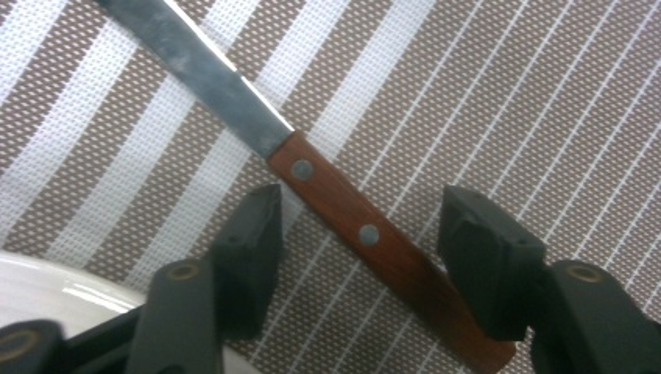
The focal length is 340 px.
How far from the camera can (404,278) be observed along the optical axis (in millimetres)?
93

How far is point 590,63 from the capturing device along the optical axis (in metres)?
0.122

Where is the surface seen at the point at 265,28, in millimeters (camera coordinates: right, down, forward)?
(-21, -52, 111)

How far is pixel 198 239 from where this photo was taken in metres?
0.111

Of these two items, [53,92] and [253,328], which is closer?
[253,328]

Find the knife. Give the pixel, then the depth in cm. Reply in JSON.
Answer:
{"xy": [343, 211], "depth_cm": 10.5}

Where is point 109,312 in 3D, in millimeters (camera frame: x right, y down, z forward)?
(-56, 32, 85)

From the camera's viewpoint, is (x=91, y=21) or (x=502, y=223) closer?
(x=502, y=223)

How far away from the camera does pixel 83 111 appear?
10.4 centimetres

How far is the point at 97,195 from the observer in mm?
107

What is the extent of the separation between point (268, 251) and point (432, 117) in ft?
0.250

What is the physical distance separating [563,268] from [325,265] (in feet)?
0.229

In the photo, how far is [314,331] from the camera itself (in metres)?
0.116

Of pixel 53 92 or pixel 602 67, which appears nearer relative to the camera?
pixel 53 92

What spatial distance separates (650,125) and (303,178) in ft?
0.436

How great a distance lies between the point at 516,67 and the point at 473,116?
0.023 metres

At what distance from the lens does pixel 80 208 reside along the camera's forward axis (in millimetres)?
106

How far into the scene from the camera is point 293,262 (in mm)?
114
